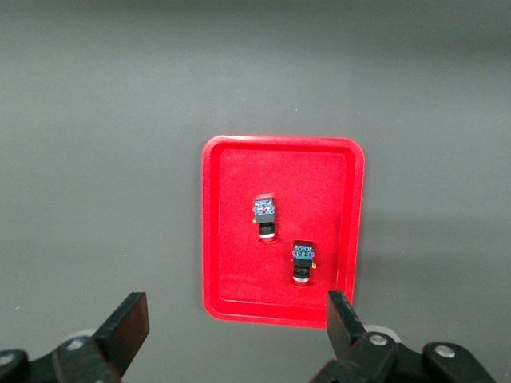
**How far is the buttons at [265, 215] from the end effector fingertips?
(1) 36.1 centimeters (2) 89.7 centimeters (3) 141.5 centimeters (4) 56.9 centimeters**
(1)

**Depth estimate for the tray at [232, 238], please.
(1) 94.7 centimeters (2) 56.5 centimeters**
(2)

**Would the gripper have to move left or right to meet the tray at [232, 238]?
(1) right (2) left**
(2)

